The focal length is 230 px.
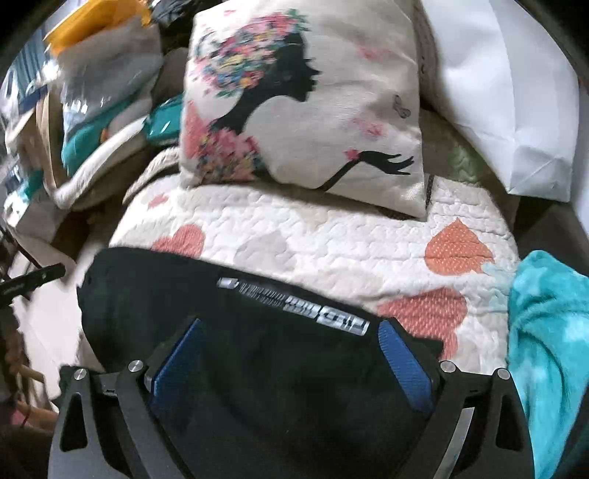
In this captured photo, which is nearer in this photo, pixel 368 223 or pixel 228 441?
pixel 228 441

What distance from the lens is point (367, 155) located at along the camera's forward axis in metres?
0.219

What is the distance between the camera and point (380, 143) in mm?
213

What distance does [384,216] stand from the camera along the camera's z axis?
0.263 m

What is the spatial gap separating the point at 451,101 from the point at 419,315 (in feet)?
1.020

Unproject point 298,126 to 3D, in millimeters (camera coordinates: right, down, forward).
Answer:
(8, -139, 219)

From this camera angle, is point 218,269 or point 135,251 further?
point 135,251

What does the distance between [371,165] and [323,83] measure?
0.107m

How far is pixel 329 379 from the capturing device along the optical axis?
0.175 metres

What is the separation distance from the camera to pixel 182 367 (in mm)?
85

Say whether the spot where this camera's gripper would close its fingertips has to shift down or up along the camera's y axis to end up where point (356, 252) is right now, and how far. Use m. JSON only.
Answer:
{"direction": "up", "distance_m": 0.038}

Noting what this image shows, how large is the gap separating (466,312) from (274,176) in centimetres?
27.9

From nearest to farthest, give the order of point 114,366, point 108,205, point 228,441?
point 228,441
point 114,366
point 108,205

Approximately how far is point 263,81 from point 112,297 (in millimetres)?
345

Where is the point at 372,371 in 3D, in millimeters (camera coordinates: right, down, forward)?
(71, 103, 171)

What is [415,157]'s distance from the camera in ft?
0.736

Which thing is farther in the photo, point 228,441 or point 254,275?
point 254,275

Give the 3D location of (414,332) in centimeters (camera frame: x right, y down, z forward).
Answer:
(12.1, 7.7, 19.0)

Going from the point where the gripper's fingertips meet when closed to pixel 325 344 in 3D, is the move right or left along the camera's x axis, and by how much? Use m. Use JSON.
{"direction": "right", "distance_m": 0.029}

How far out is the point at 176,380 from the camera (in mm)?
77

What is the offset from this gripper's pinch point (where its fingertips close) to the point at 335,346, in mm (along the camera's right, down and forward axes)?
(38, 46, 58)

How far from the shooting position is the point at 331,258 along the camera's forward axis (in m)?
0.248

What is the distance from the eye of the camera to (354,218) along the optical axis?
0.883 ft

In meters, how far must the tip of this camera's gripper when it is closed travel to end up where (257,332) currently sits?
0.089

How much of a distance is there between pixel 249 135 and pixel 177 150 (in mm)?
227

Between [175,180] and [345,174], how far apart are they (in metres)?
0.316

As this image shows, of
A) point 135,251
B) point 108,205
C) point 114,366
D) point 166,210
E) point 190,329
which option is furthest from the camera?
point 108,205
